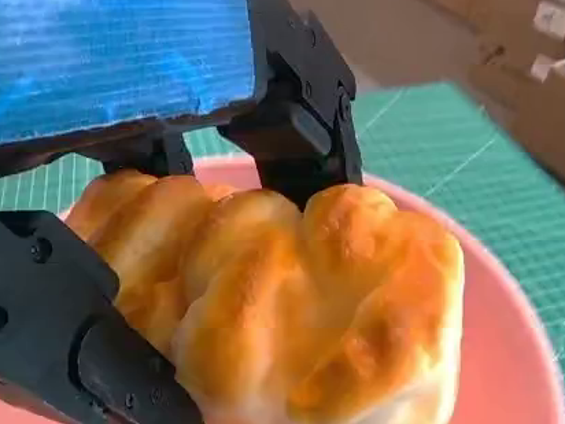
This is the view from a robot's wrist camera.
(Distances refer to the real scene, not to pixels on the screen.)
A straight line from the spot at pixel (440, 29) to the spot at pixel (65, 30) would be 228.6 centimetres long.
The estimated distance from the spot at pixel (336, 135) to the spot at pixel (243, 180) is 12.8 centimetres.
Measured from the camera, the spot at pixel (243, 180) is 25.1 centimetres away.
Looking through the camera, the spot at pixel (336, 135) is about 12.7 centimetres away.
